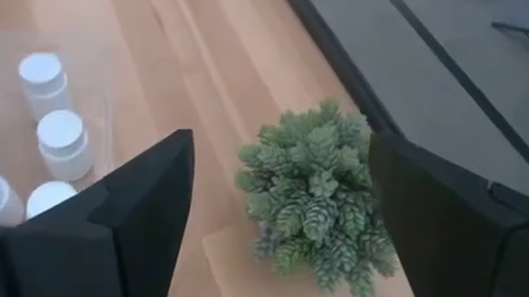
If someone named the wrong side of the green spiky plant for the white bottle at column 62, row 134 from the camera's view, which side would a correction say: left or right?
left
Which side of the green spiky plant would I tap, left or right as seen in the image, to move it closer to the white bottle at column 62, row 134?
right
